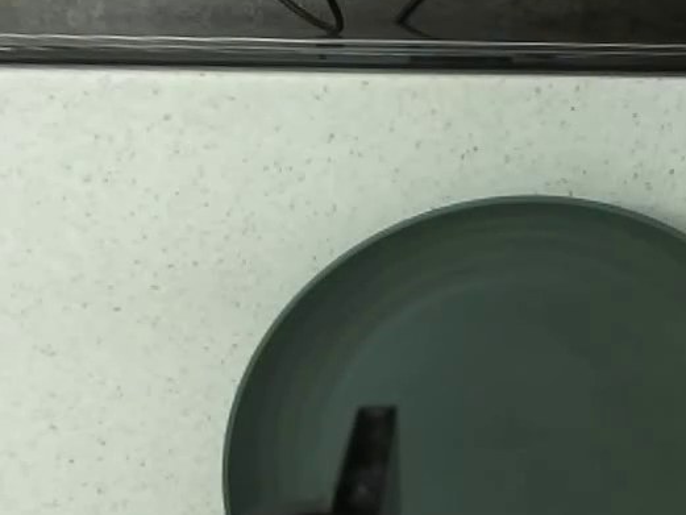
From the look of it, the spot at pixel (391, 165) is 404 mm from the camera.
From the look of it, the spot at pixel (486, 348) is 417 mm from the camera.
In this image, the depth of the spot at pixel (383, 162) is roughly 404 mm.
Relative to the camera, the spot at pixel (145, 23) sits at a depth of 1269 mm.
The camera depth at the spot at pixel (568, 437) is 424 mm.
In this image, the depth of the spot at pixel (302, 461) is roughly 438 mm.
A straight line from the spot at pixel (302, 461) to the spot at pixel (383, 162) would be 140 mm long.
The distance separating the spot at pixel (486, 348) and the spot at pixel (145, 23) is roughly 964 mm.
